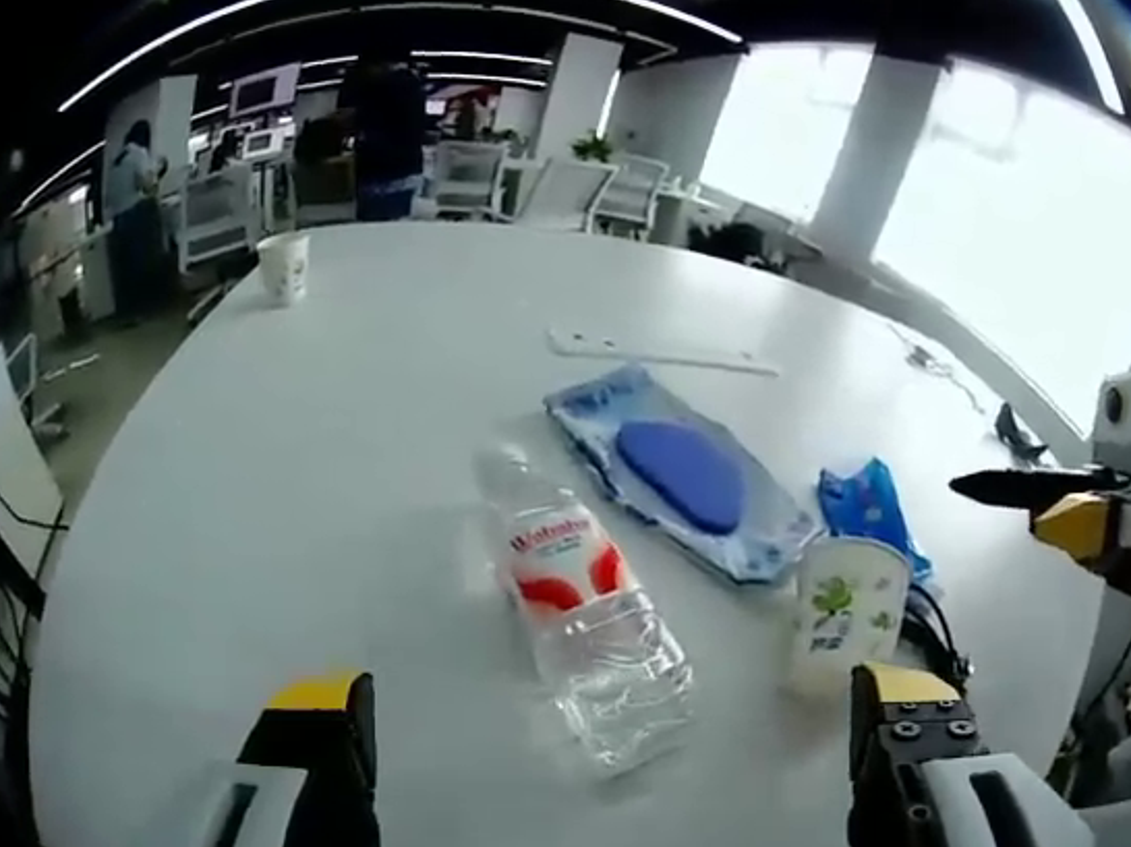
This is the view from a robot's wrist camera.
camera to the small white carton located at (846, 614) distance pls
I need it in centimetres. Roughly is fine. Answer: 19 centimetres
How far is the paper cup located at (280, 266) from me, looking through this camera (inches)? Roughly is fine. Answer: 14 inches
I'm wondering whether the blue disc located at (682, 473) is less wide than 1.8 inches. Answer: no
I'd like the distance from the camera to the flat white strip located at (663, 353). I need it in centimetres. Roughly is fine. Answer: 47 centimetres
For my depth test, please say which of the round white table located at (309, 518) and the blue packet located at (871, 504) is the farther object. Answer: the blue packet
